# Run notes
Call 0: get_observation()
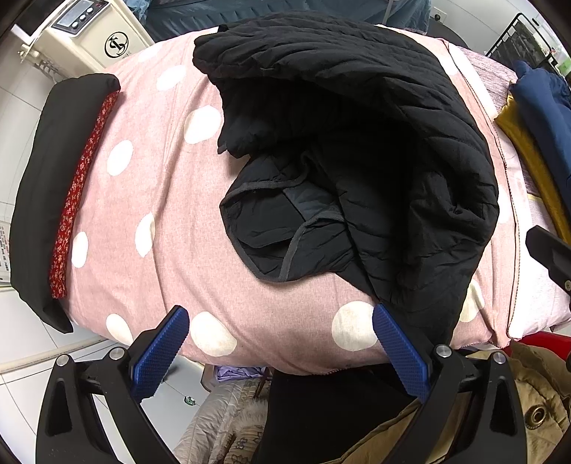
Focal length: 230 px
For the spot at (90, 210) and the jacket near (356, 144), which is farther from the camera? The spot at (90, 210).
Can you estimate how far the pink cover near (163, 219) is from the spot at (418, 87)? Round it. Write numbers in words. Thirty-three centimetres.
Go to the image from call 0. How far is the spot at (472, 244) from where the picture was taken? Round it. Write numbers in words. Fifteen centimetres.
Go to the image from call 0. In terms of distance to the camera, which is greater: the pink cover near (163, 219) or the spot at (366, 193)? The pink cover near (163, 219).
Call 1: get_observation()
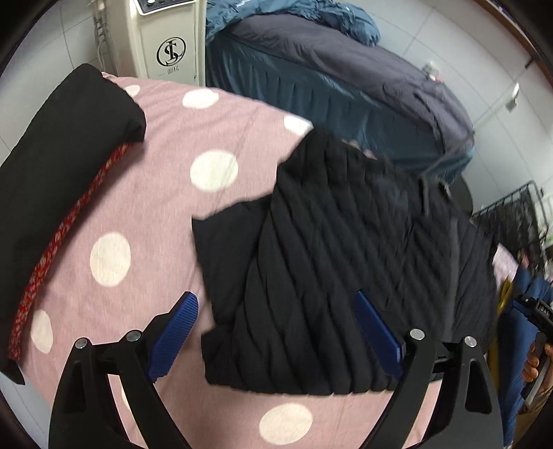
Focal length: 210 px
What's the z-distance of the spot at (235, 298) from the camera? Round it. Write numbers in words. Twenty centimetres.
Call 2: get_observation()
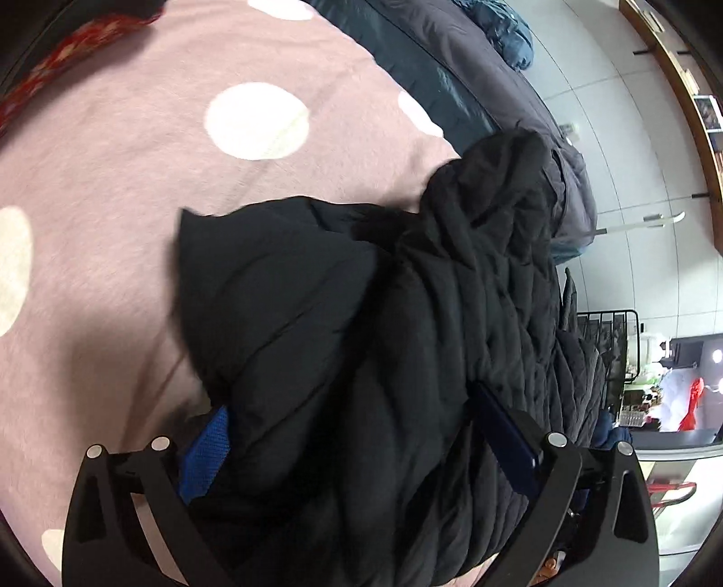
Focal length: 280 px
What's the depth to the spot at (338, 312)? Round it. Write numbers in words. Ten centimetres.
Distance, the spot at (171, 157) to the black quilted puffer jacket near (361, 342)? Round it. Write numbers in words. Thirteen centimetres.
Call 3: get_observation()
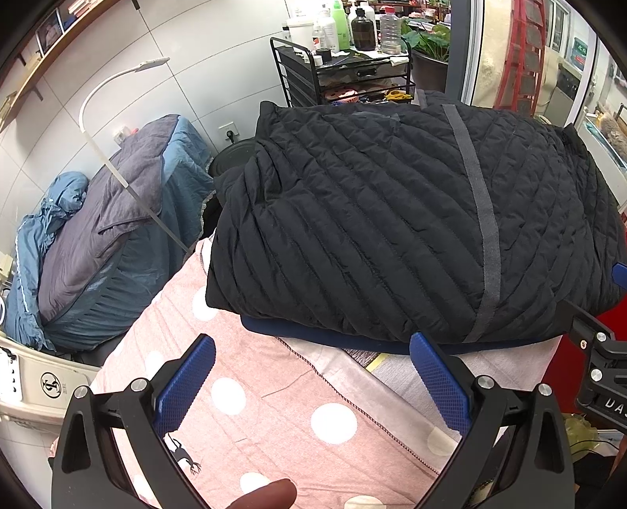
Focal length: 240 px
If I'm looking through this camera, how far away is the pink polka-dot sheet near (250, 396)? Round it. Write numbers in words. Thirty-six centimetres.
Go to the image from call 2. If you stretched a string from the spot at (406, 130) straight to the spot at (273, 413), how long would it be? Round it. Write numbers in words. Twenty-five centimetres.
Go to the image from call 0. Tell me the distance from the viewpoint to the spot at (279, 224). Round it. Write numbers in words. Twenty-six centimetres.
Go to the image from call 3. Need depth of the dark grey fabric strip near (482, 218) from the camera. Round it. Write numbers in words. Sixteen centimetres.
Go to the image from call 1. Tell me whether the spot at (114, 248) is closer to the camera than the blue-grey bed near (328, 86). Yes.
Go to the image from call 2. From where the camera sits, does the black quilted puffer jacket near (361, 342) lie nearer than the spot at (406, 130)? Yes.
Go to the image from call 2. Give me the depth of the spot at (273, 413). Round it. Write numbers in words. Eight centimetres.
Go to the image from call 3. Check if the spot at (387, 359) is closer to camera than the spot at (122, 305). Yes.
